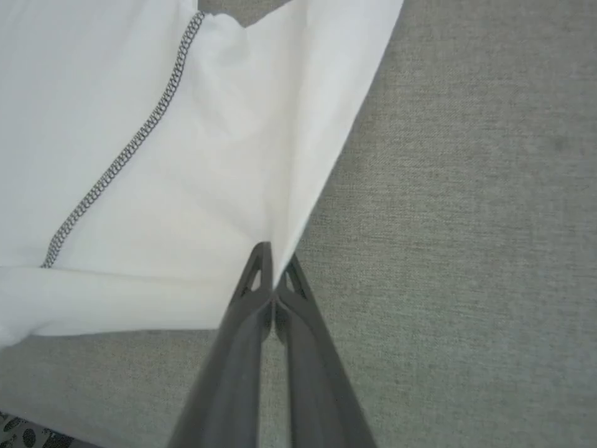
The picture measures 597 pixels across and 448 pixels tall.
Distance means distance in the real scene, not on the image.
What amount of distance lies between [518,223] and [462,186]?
1.01 inches

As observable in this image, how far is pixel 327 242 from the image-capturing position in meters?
0.144

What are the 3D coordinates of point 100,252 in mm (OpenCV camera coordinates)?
(-104, 15, 149)

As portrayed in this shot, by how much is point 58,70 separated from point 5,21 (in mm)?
78

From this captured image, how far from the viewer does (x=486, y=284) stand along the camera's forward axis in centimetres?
13.2

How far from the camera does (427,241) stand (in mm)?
139

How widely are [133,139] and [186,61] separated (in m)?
0.051

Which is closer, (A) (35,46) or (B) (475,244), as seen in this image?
(B) (475,244)

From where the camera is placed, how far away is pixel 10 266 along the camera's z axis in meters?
0.149

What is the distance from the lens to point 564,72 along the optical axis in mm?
139

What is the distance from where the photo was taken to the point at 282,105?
0.147 meters

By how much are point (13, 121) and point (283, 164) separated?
0.184m

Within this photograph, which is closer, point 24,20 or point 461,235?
point 461,235

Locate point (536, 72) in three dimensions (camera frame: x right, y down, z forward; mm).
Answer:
(103, -66, 141)

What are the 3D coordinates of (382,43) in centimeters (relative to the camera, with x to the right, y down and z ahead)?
(3.8, -8.2, 14.3)

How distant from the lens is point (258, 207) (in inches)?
5.47

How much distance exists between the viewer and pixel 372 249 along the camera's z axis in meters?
0.141

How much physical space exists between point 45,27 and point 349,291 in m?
0.257

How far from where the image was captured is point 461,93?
14.6 centimetres

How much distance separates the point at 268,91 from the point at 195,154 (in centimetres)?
4.8

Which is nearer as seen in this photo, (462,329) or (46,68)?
(462,329)
